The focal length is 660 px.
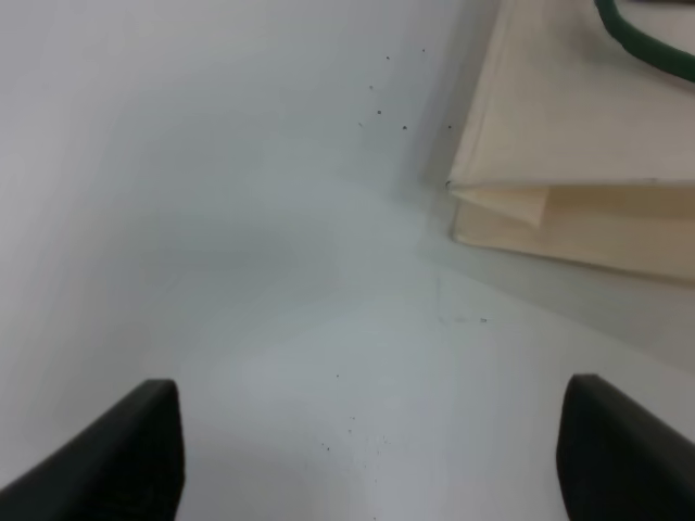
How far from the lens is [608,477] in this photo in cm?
10.4

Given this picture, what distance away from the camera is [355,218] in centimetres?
44.2

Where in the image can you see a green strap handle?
(640, 38)

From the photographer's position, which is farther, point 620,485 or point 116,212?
point 116,212

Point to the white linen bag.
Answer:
(576, 140)

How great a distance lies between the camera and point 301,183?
1.495 feet

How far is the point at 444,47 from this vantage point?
1.741 feet

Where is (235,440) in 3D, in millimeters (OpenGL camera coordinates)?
(-65, -96, -361)

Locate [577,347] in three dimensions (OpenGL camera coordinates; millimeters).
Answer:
(134, -50, -397)

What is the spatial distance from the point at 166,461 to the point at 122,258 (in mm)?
329

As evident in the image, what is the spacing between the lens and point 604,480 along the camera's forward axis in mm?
106

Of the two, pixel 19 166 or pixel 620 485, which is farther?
pixel 19 166

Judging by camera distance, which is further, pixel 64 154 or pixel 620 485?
pixel 64 154

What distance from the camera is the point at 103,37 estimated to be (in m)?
0.525

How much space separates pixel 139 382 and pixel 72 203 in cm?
14.1

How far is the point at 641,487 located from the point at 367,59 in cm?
47.1

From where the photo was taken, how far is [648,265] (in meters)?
0.417

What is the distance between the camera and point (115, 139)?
18.54 inches

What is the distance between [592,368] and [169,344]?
24.9 cm
